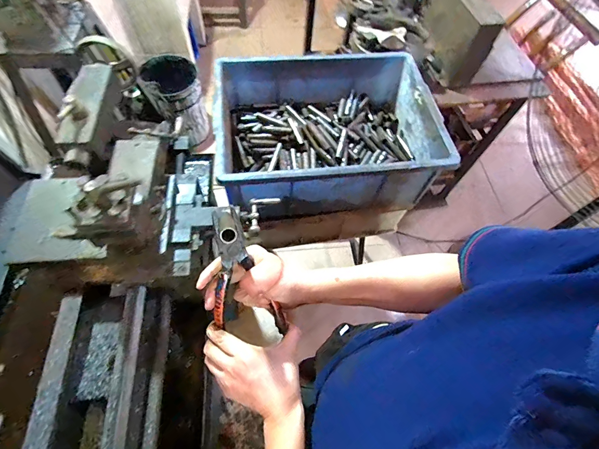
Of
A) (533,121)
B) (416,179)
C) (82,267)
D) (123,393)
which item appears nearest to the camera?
(123,393)

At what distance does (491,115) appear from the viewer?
5.174ft

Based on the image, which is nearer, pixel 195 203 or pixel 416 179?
pixel 195 203

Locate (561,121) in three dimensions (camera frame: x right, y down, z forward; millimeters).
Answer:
(1770, -696, 2191)

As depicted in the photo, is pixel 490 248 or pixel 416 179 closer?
pixel 490 248

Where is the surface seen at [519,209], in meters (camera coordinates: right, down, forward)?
(1.210, -0.082, 1.789)

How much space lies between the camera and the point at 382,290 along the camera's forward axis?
0.38 metres

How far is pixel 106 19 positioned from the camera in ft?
4.71

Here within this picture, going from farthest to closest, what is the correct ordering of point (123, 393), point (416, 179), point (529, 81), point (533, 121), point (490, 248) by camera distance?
point (533, 121) → point (529, 81) → point (416, 179) → point (123, 393) → point (490, 248)

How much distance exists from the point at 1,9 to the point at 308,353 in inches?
51.91

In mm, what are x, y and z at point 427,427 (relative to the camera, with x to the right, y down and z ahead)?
(83, 132, 211)

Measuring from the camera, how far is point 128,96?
1.40 meters

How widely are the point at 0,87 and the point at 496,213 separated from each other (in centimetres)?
221.9

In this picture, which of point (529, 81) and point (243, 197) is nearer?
point (243, 197)

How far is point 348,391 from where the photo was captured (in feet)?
1.17

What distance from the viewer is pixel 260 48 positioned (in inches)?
92.94

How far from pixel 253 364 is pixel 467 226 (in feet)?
5.66

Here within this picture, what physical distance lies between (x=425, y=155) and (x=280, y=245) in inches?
17.57

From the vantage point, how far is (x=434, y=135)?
0.71 metres

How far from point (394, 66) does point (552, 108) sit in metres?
2.09

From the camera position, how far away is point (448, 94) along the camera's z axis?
1094 mm

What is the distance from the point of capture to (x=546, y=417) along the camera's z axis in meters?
0.14

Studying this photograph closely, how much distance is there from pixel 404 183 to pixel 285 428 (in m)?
0.56
